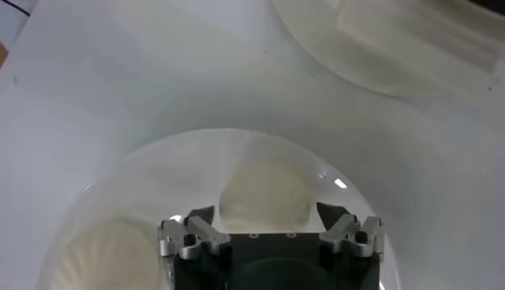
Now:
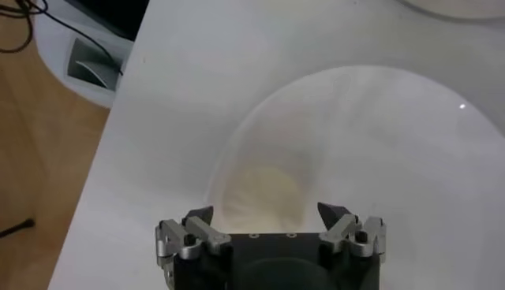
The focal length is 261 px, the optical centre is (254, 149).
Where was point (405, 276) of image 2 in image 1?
out of view
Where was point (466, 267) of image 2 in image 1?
out of view
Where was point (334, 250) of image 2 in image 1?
on the gripper
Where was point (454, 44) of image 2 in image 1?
[364, 115]
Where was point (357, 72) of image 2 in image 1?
[239, 136]
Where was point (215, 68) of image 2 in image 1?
[95, 101]
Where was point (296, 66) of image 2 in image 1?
[186, 113]
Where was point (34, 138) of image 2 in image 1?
out of view
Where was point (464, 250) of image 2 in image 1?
out of view
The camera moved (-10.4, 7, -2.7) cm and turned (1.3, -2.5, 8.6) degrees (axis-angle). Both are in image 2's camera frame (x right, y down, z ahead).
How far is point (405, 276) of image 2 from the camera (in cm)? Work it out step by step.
Match in image 1: out of view, so can't triangulate
Estimated depth ≈ 25.8 cm
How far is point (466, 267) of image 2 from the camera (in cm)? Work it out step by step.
Match in image 1: out of view, so can't triangulate
Estimated depth ≈ 25.7 cm
